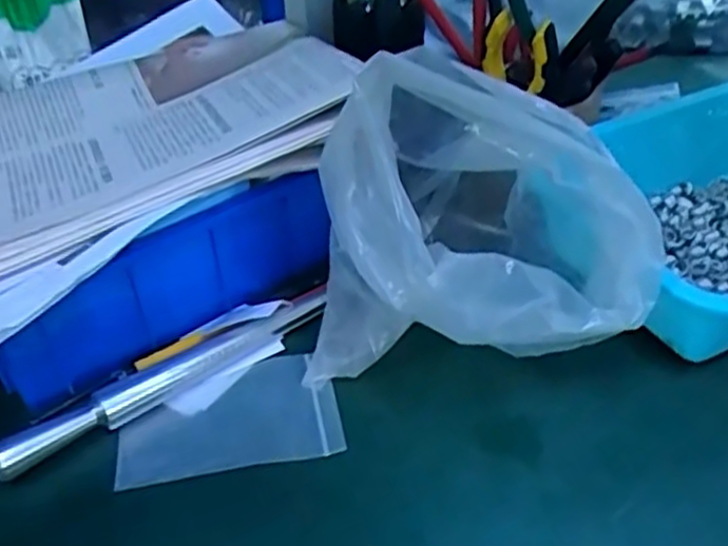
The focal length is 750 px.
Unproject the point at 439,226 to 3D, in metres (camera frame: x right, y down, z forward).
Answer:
(0.052, -0.033, 0.524)

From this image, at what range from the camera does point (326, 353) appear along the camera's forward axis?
0.463m

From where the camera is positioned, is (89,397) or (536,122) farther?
(89,397)

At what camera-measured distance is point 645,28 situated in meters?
0.755

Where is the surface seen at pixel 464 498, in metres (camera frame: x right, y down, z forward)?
(0.052, 0.115, 0.386)

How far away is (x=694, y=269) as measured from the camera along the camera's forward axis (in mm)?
492

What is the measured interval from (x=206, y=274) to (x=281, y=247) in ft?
0.185

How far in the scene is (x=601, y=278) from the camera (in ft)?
1.326

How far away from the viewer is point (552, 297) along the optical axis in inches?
14.92

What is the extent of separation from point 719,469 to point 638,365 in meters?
0.072

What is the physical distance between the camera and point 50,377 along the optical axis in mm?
459

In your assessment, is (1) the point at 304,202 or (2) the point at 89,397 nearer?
(2) the point at 89,397

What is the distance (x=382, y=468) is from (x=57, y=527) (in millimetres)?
174

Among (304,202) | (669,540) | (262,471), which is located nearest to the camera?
(669,540)

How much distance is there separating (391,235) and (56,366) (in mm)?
242

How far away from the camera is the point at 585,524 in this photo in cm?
37.2

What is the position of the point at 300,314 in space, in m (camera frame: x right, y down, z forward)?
(-0.041, 0.027, 0.489)

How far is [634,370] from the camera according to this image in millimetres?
439

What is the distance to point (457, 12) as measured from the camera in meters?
0.607

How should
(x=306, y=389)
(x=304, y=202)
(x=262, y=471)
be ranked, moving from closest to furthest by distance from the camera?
(x=262, y=471)
(x=306, y=389)
(x=304, y=202)

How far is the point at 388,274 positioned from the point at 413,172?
14.4cm

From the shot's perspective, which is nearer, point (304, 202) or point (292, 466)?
point (292, 466)

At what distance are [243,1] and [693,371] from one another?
1.757 meters
